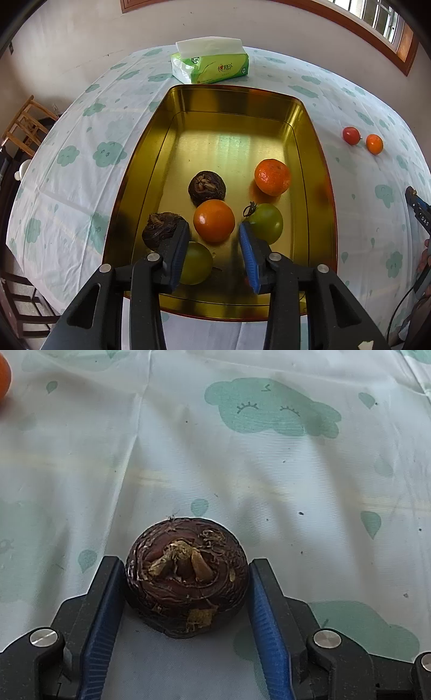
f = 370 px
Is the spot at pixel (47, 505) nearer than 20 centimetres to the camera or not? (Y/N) Y
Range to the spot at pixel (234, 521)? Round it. around 14 centimetres
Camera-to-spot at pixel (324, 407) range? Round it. around 19 centimetres
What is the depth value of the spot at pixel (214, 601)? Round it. around 11 centimetres
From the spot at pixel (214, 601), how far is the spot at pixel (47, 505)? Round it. around 8 centimetres
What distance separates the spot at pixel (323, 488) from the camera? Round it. around 16 centimetres
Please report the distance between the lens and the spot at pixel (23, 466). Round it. around 15 centimetres
